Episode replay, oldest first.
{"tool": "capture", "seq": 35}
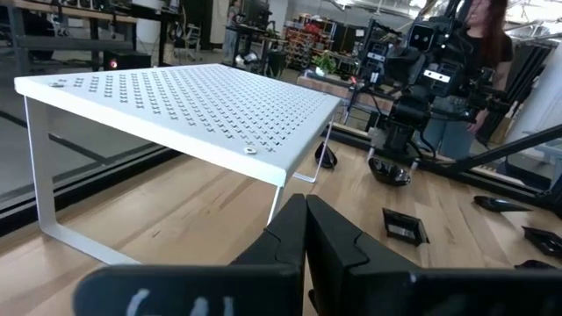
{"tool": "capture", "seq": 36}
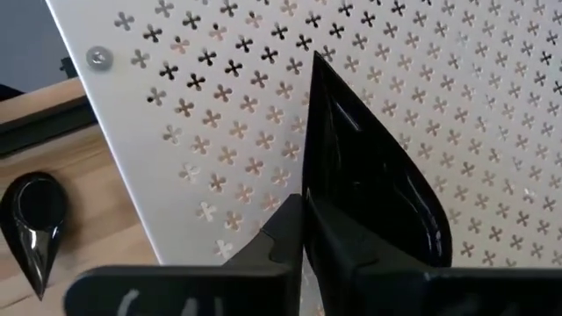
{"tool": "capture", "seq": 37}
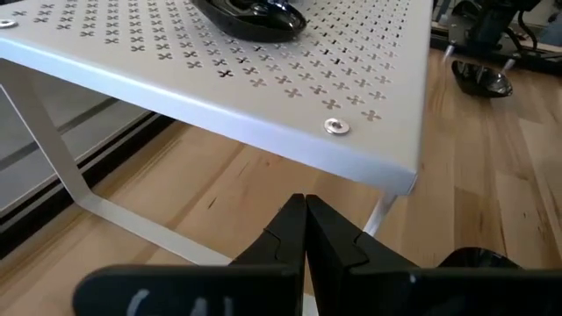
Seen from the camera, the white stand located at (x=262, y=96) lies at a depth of 11.3 centimeters.
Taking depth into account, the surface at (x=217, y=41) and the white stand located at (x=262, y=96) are 5.7 centimeters apart.
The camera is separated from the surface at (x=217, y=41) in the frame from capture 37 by 14.8 centimeters.
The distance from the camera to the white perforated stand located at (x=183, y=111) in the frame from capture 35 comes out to 24.0 centimeters.
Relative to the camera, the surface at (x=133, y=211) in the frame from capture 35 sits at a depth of 34.7 centimeters.
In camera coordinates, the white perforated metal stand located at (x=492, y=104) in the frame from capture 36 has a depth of 11.8 centimeters.
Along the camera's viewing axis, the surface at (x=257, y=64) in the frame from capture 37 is 13.2 centimeters out.
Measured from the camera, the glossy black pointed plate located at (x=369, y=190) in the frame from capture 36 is 10.8 centimeters away.
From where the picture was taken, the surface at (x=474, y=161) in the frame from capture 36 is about 11.6 centimeters away.
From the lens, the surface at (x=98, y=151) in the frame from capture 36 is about 24.1 centimeters away.
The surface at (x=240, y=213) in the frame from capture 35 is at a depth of 39.0 centimeters.
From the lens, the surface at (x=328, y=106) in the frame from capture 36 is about 10.7 centimeters away.
